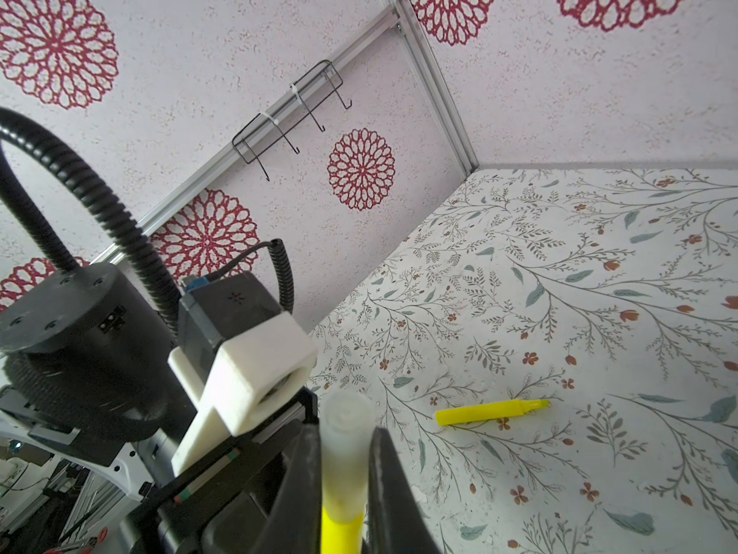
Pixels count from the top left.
How far does the camera sit from point (211, 191)? [cm] Round it.
Answer: Maybe 60 cm.
How far from point (549, 443) is point (553, 381)? [cm] Round it.
Answer: Estimated: 6 cm.
How far from the camera would you say point (549, 443) is? [cm] Round it.
Answer: Point (549, 443) sits about 31 cm away.
Can you tell how far point (553, 381) is from the camera? [cm] Round it.
Answer: That's 35 cm.
camera to point (76, 75) distance pls
[cm] Round it.
Answer: It's roughly 47 cm from the lens.
Give me the depth of point (56, 84). [cm] Round it.
Answer: It's about 46 cm away.
What's farther from the viewpoint: point (605, 155) or point (274, 397)?
Answer: Looks like point (605, 155).
